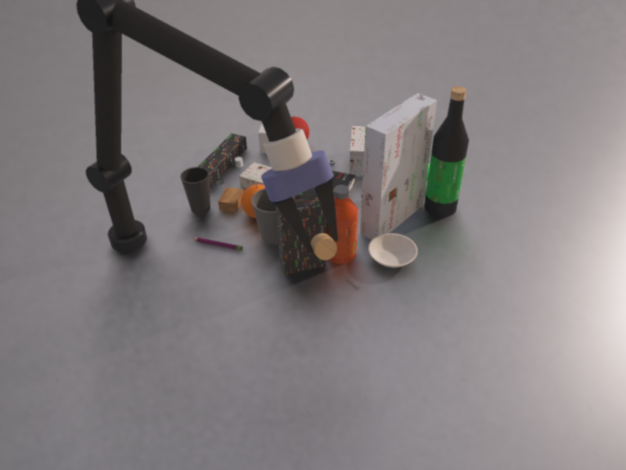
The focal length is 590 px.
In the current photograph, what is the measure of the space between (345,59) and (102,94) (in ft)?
3.815

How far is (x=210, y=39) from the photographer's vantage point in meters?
2.173

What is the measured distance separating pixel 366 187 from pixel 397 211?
0.113 meters

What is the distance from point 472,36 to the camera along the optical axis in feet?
7.077

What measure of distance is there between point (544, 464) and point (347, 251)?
0.535 meters

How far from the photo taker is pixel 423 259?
125.0cm

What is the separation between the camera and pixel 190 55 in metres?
0.894

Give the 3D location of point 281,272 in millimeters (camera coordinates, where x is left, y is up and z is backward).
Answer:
(66, -78, -1228)

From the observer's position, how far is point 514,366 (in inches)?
40.80

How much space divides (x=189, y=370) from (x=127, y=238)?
0.368m

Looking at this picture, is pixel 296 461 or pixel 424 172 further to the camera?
pixel 424 172

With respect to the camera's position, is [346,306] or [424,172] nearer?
[346,306]

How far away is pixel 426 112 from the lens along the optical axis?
1204 millimetres

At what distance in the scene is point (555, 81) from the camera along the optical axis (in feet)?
6.147

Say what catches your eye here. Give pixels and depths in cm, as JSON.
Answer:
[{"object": "box", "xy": [291, 244], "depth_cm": 117.0}, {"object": "pencil", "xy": [218, 244], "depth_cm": 128.7}, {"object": "bowl", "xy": [393, 250], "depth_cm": 126.8}, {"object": "block", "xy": [230, 200], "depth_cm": 137.8}]

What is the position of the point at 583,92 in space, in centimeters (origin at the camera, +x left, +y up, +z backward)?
(-83.5, 44.1, -181.4)

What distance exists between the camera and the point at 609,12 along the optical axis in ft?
7.590

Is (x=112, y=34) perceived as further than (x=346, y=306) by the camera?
No
